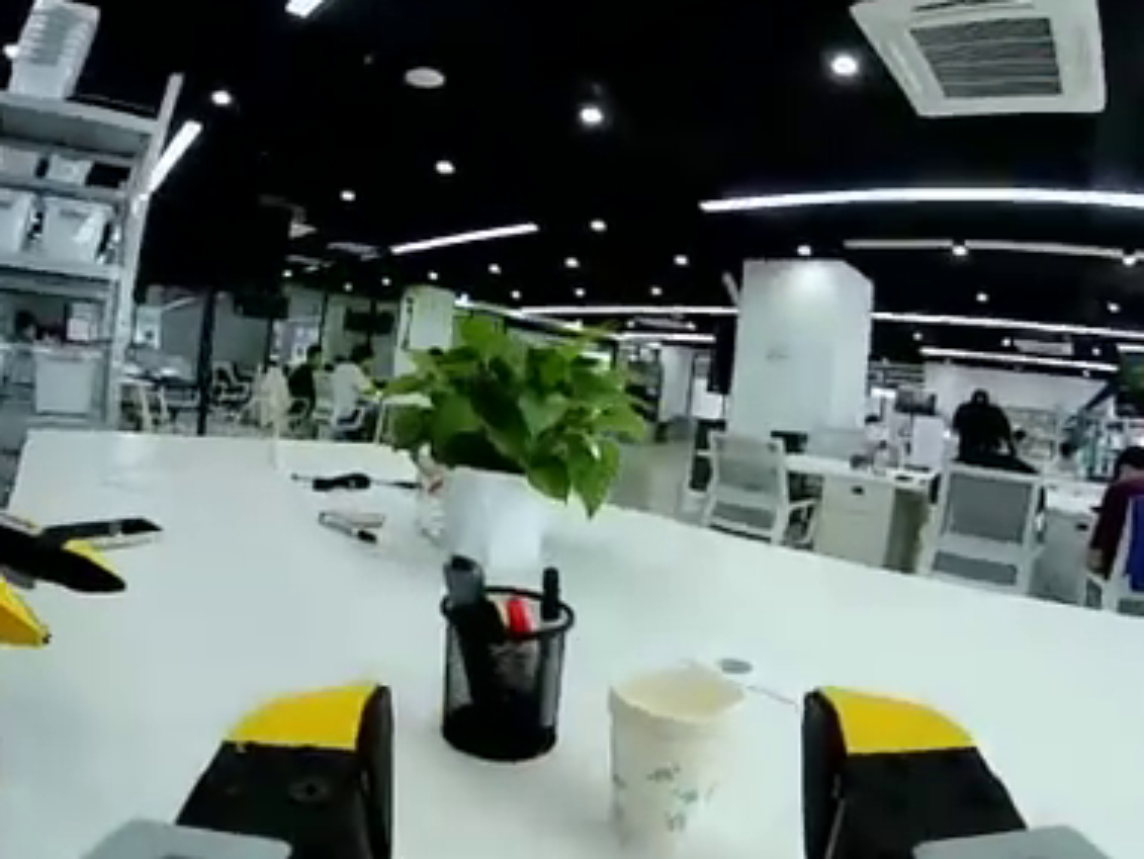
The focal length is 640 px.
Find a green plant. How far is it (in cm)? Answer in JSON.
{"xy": [538, 411], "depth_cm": 76.4}
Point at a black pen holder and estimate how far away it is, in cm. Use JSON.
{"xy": [505, 681], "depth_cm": 34.4}
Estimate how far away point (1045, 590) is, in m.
2.128
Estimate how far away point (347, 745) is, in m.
0.084
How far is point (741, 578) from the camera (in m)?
0.892
